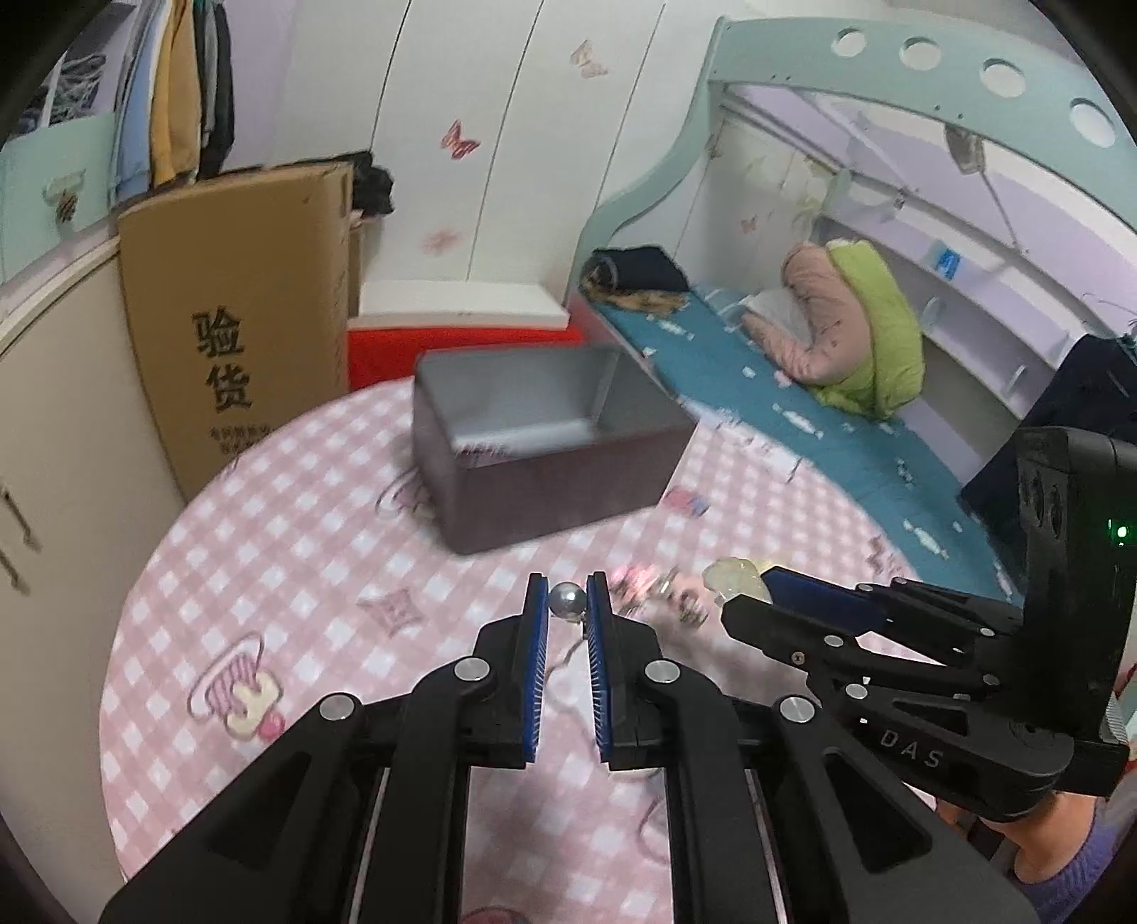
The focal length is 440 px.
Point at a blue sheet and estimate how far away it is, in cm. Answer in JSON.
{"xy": [701, 351], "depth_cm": 129.0}
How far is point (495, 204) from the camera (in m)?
1.259
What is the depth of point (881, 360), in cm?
117.1
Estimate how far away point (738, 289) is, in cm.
179.7
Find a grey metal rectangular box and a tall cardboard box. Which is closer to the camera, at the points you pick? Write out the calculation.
Grey metal rectangular box: at (526, 412), depth ≈ 30.5 cm
Tall cardboard box: at (234, 267), depth ≈ 52.0 cm
Compare the depths: 30.5 < 52.0
Closer to the camera: grey metal rectangular box
